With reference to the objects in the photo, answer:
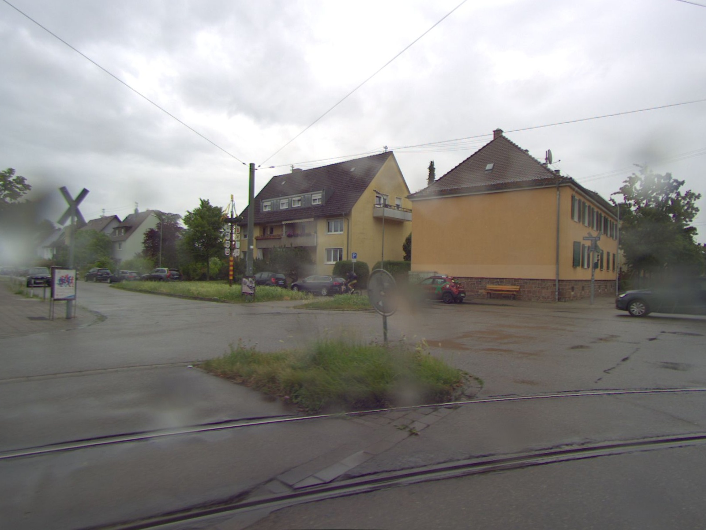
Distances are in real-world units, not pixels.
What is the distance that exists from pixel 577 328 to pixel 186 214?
44.5 meters

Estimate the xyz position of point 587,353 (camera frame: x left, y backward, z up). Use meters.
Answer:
(-4.17, -7.86, -1.52)

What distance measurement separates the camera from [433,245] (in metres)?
30.5

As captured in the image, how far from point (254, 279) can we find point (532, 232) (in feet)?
54.8

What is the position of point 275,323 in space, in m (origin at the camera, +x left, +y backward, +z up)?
(2.13, -11.72, -1.51)

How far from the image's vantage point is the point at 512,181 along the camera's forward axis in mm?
27095

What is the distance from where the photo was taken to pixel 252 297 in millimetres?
21158

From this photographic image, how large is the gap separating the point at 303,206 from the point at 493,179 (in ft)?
71.0

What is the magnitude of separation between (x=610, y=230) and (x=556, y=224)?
18.2 meters

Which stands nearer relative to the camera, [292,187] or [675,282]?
[675,282]

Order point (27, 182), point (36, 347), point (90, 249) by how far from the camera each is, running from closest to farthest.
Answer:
point (36, 347) < point (27, 182) < point (90, 249)

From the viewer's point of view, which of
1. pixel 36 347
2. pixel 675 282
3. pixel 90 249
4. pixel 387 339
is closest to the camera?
pixel 387 339

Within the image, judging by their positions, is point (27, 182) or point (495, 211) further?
point (27, 182)

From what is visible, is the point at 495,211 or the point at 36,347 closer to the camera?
the point at 36,347

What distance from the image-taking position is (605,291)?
35.0 meters

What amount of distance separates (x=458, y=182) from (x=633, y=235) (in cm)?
2487

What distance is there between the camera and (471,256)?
28877 mm

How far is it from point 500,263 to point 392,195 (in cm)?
1988

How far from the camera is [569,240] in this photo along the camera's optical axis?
2669 cm

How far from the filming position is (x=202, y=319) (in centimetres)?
1263

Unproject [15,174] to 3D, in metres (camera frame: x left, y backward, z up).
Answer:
(37.97, -47.73, 9.82)

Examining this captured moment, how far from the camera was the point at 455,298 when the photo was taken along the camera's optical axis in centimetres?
2614

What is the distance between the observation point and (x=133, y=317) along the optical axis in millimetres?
13007
